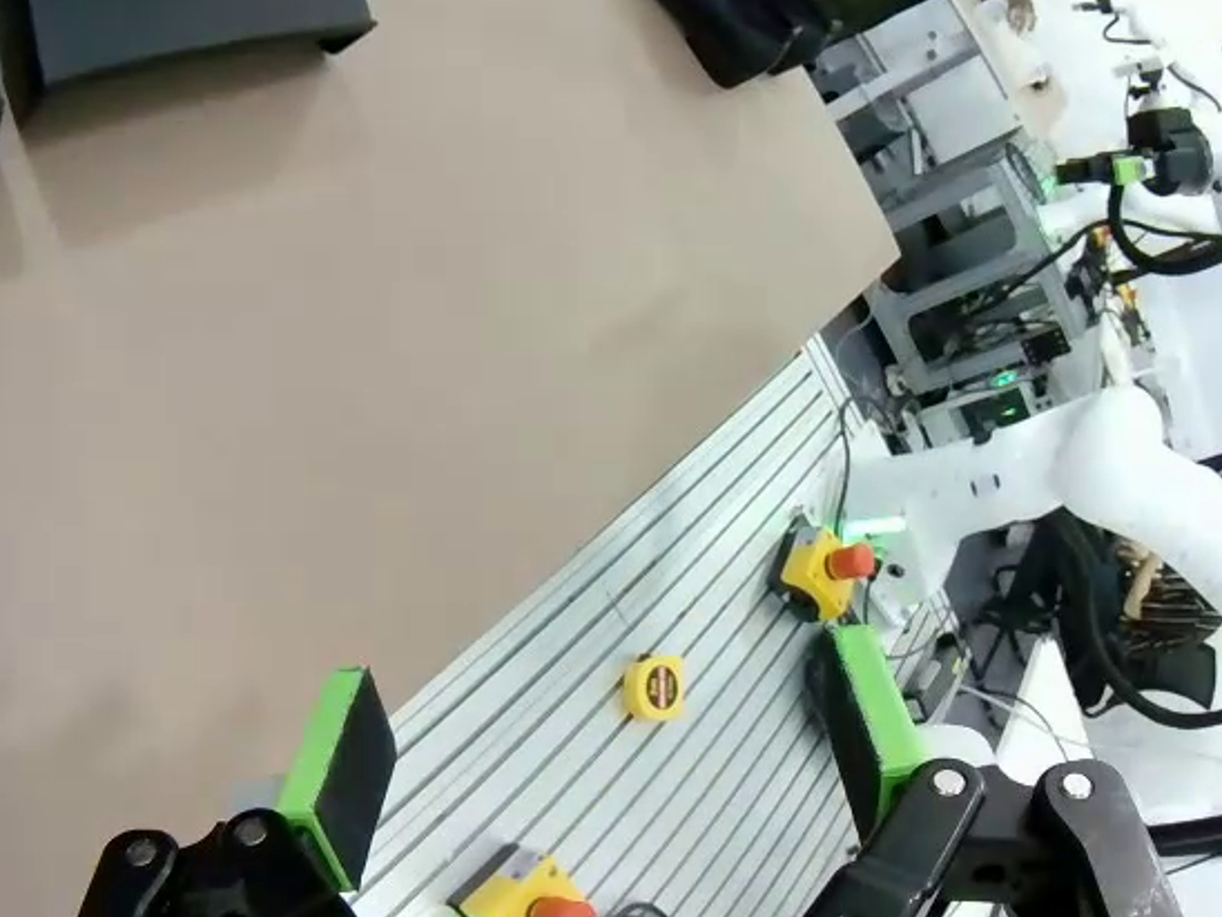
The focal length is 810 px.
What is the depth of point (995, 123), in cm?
334.8
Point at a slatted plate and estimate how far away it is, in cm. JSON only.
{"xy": [612, 625], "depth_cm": 71.2}
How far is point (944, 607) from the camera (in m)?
1.095
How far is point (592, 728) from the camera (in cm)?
66.9
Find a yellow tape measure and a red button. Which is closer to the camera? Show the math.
Yellow tape measure: pixel (654, 686), depth ≈ 70.3 cm
Red button: pixel (859, 561), depth ≈ 81.5 cm
Compare the depths: 70.3 < 81.5
Closer to the camera: yellow tape measure
